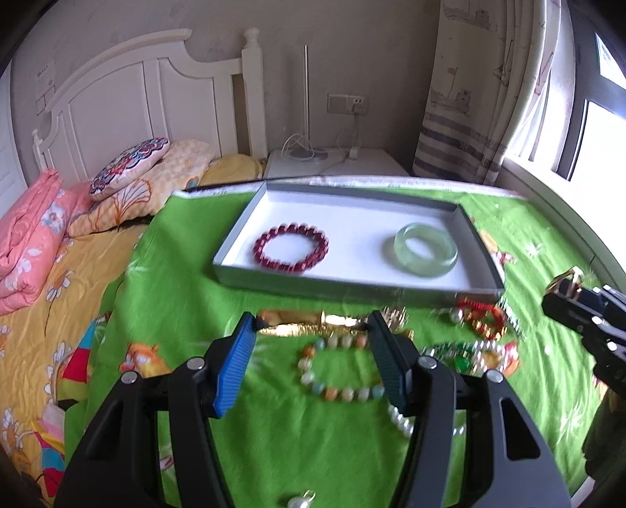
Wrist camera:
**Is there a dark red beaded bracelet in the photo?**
Yes, there is.

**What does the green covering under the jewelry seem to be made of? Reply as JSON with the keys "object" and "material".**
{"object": "green covering", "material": "fabric"}

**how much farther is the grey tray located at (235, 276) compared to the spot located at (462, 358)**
5.3 cm

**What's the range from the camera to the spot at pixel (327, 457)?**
12.1 cm

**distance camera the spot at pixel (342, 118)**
91.3 cm

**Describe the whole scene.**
This is a bedroom with a white headboard, pillows and a curtained window. In front, a shallow tray holds a red beaded bracelet and a pale green bangle, with more jewelry lying on a green cloth around it. A black gripper reaches in from the bottom and is at a gold-coloured piece of jewelry.

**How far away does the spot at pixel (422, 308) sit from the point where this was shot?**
21.0 cm

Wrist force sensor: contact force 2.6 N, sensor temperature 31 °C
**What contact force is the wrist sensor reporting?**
The wrist sensor reports a contact force of 2.6 N.

